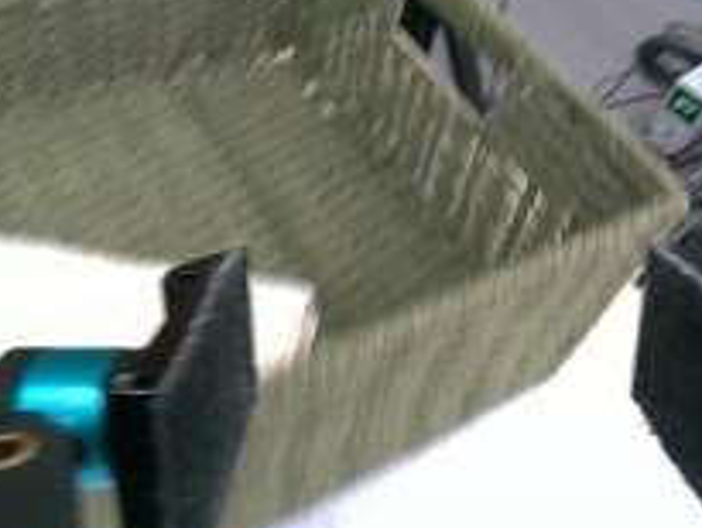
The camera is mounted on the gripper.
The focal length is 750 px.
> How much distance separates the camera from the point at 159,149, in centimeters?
38.3
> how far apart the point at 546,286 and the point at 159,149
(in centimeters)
22.9
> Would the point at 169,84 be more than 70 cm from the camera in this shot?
No.
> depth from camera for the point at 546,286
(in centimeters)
23.0
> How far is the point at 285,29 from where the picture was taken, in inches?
17.4
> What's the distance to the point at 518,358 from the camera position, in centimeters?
27.8
